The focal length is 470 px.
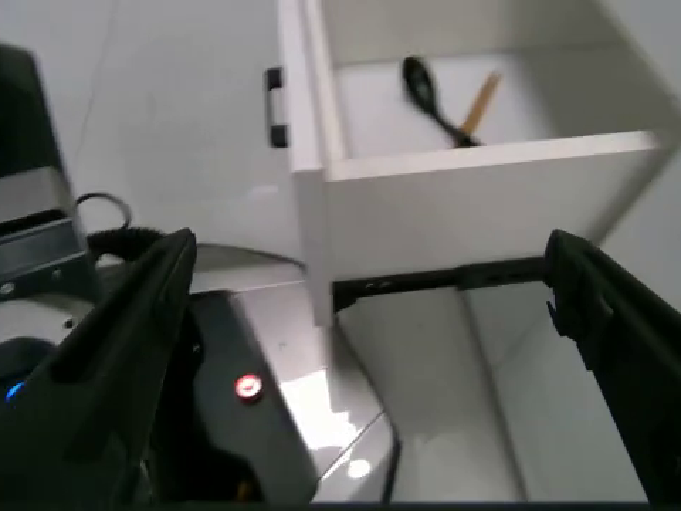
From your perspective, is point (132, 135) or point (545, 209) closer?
point (545, 209)

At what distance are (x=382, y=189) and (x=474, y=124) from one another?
257 millimetres

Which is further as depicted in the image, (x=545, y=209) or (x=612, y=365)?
(x=545, y=209)

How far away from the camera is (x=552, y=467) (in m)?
0.501

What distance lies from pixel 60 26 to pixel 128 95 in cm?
35.0

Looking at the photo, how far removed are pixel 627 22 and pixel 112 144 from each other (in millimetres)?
1110

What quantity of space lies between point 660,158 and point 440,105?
0.288 meters

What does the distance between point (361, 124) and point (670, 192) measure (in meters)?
0.324

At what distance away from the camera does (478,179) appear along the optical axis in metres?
0.313

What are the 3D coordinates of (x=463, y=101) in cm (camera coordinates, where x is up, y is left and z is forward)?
(17.9, -14.3, 53.6)

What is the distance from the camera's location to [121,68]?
123.0 cm

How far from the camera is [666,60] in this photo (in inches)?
10.61

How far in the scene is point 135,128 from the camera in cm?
113.9

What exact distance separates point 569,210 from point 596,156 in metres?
0.058

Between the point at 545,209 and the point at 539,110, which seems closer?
the point at 545,209

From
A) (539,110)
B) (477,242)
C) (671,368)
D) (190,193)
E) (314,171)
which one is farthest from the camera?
(190,193)

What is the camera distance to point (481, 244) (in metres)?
0.382

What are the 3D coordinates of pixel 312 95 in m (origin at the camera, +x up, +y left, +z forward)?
(0.109, 0.019, 0.315)

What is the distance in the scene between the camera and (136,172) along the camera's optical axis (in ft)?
3.551

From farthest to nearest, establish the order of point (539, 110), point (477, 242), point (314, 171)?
point (539, 110), point (477, 242), point (314, 171)

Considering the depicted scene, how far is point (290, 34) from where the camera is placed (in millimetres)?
332

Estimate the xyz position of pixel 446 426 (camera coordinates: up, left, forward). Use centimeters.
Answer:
(-29.9, -18.5, 80.6)

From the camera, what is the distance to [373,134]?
51.7 centimetres
